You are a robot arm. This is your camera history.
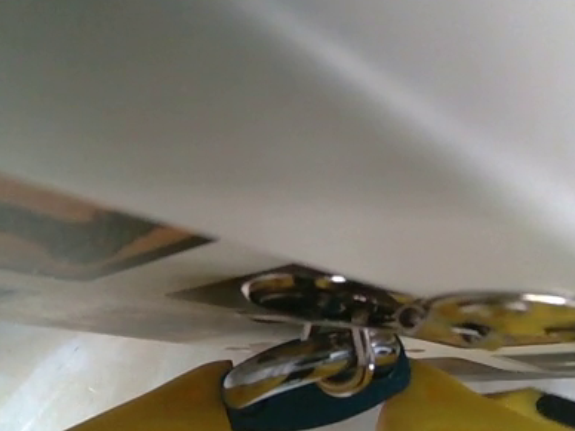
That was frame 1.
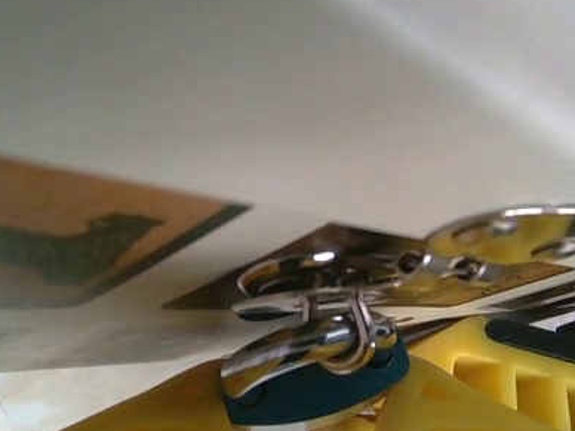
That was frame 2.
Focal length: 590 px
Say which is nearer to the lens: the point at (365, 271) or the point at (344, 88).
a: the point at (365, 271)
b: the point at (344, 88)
b
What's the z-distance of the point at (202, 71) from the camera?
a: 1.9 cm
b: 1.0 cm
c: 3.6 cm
c
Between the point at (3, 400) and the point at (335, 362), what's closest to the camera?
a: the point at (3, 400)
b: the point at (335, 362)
b
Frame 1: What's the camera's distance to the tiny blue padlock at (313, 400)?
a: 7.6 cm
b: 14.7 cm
a
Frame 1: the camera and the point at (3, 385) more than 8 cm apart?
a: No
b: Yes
b
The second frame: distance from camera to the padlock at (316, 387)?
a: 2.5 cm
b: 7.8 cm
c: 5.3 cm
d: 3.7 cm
b
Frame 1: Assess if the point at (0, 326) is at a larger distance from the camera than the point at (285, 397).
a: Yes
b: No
a
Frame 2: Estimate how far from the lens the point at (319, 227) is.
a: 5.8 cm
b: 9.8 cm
a
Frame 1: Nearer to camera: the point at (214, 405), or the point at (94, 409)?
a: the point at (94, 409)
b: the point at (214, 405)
b
